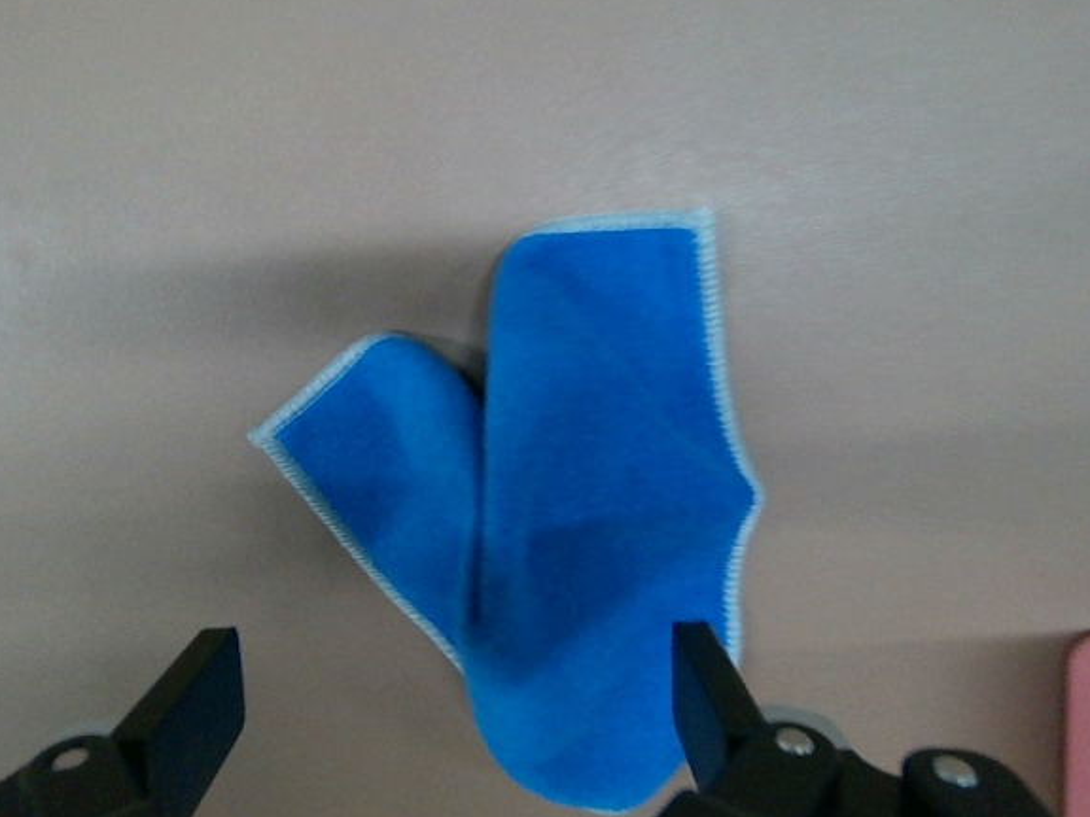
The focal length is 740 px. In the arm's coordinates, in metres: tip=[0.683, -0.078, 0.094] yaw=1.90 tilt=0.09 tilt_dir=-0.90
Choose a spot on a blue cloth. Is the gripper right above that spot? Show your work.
Blue cloth: at (547, 524)
Where the gripper would land: (495, 507)
Offset right in the picture ≈ 0.018 m
Offset up in the picture ≈ -0.006 m
Picture right, in the arm's axes = (cos(yaw), sin(yaw)) = (cos(1.90), sin(1.90)) = (-0.323, 0.946)
Picture up, in the arm's axes = (-sin(yaw), cos(yaw)) = (-0.946, -0.323)
Move = offset right · picture right + offset up · picture up = 0.018 · (-0.323, 0.946) + (-0.006) · (-0.946, -0.323) = (0.000, 0.019) m
Goal = tip + move = (0.683, -0.078) + (0.000, 0.019) = (0.683, -0.059) m
Length of the move = √(0.000² + 0.019²) = 0.019 m
Lined up (within 0.02 m)? 0.019 < 0.02, so yes
